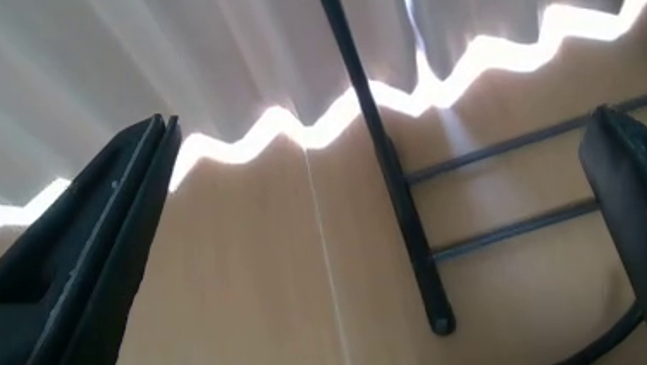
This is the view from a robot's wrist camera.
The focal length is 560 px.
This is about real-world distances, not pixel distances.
point (542, 18) distance from point (494, 131) ... 0.225 metres
distance camera to point (293, 121) ... 1.089 metres
point (604, 76) camera distance ... 0.962 metres
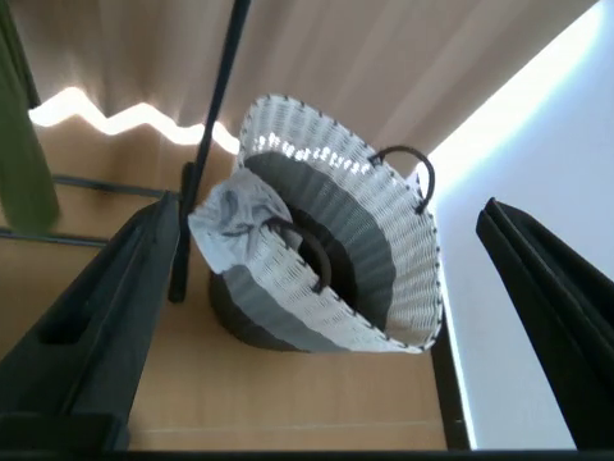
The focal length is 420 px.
point (415, 377) distance from point (413, 386) ... 0.024 metres
distance camera to point (413, 386) ... 1.106 metres
point (50, 58) camera distance ... 0.886 metres
